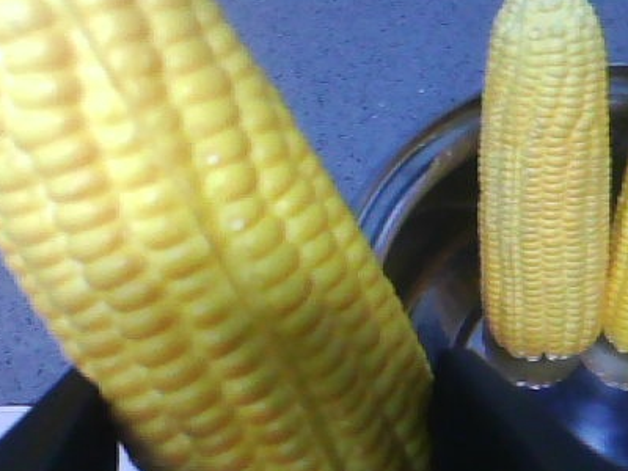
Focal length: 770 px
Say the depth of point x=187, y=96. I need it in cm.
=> About 8.6 centimetres
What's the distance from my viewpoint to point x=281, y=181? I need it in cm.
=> About 9.4 centimetres
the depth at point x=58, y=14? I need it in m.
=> About 0.079 metres
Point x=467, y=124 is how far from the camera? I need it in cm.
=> About 33.2 centimetres
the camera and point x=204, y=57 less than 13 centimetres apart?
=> Yes
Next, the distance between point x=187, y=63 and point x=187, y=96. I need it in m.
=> About 0.004 metres
